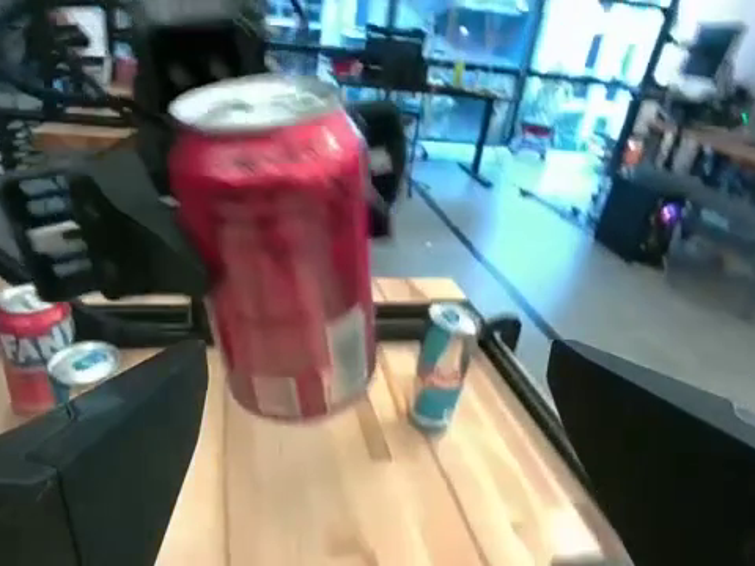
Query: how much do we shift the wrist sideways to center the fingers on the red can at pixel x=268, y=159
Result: Something like 3.2 cm left.
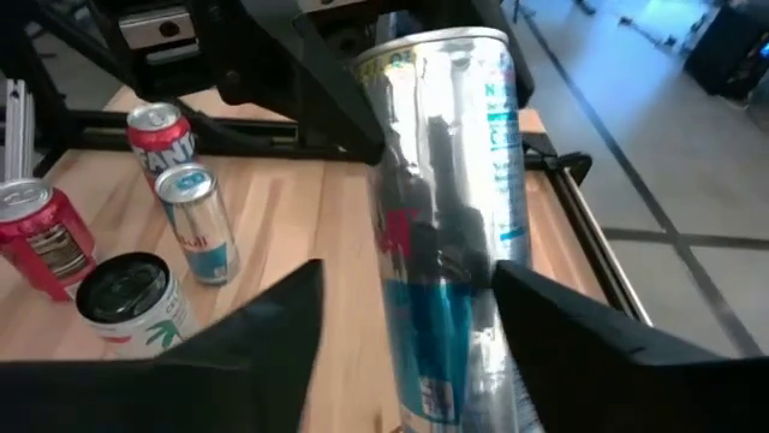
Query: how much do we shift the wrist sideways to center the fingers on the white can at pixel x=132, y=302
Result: Something like 17.0 cm left.
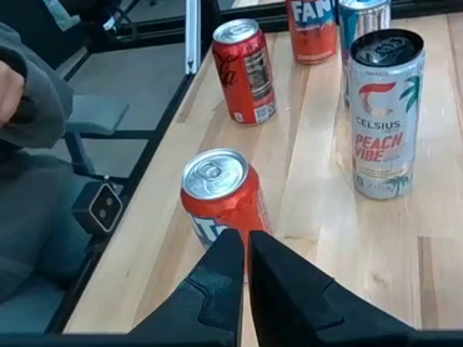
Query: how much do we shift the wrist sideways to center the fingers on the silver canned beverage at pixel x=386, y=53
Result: Something like 12.3 cm right.
